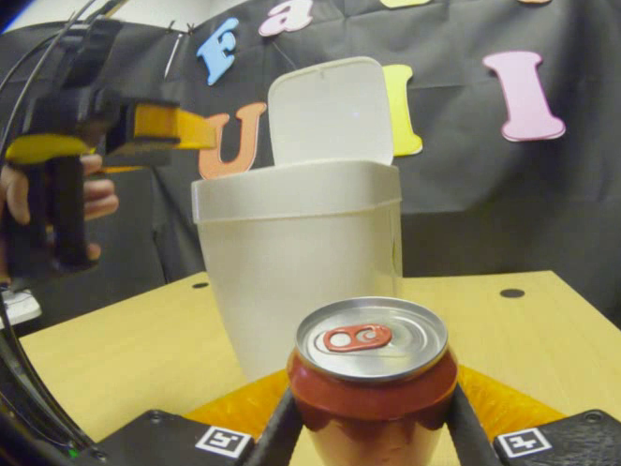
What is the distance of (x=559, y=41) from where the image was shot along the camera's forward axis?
0.41m

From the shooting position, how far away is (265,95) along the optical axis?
91.6cm

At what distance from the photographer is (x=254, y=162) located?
3.123 feet

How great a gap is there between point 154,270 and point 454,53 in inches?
56.08

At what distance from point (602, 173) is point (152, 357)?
1.08m

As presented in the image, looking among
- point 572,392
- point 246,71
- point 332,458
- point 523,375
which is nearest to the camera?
point 332,458

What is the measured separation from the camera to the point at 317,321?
0.11 m

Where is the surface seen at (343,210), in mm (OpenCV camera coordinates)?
(26, -21, 242)

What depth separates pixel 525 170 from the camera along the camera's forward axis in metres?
0.56

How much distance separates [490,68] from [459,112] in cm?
17.6

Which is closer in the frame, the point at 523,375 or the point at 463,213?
the point at 523,375

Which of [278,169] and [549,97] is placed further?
[549,97]

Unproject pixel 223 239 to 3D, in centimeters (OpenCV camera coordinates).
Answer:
(-8.7, 0.7, 28.8)

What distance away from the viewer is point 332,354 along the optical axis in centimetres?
9.3

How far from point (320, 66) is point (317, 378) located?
45.6 centimetres

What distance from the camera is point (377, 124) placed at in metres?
0.38

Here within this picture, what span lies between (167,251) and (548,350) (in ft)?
4.35

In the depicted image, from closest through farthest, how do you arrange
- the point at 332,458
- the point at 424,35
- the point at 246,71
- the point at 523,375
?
1. the point at 332,458
2. the point at 523,375
3. the point at 424,35
4. the point at 246,71

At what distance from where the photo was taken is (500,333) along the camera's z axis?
377mm

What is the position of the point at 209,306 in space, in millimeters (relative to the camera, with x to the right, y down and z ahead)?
(-263, 202, 703)

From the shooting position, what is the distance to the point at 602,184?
0.46 m

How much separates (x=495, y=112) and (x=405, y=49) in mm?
350

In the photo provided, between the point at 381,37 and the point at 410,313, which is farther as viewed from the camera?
the point at 381,37
